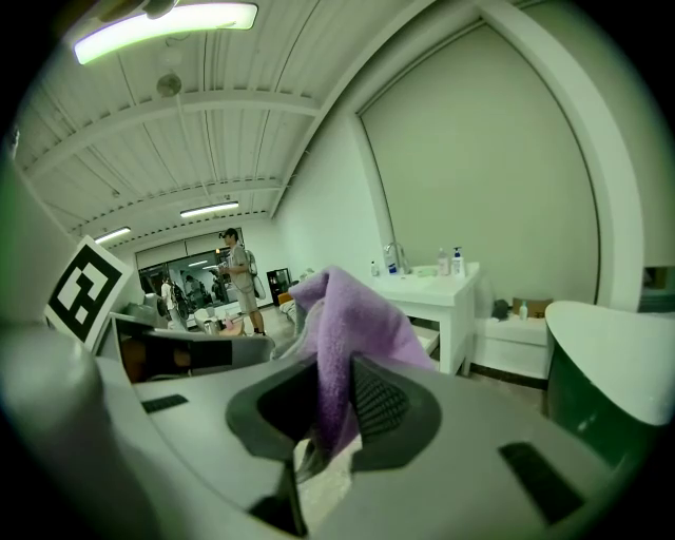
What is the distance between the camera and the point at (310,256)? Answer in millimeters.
The range from the camera to the point at (310,256) is 2827 millimeters.
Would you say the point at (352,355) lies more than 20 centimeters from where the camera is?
no
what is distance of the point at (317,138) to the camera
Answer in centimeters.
The point at (317,138) lies at roughly 182.9 centimeters from the camera.
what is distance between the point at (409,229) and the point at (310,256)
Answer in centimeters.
The distance of the point at (409,229) from the point at (310,256) is about 189.6 centimeters.
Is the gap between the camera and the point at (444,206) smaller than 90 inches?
yes
